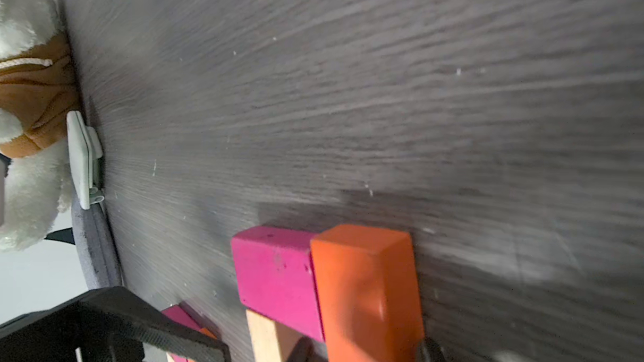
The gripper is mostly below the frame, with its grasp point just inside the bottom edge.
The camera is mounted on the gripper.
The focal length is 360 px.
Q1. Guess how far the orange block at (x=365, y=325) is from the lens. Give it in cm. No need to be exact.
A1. Roughly 9 centimetres.

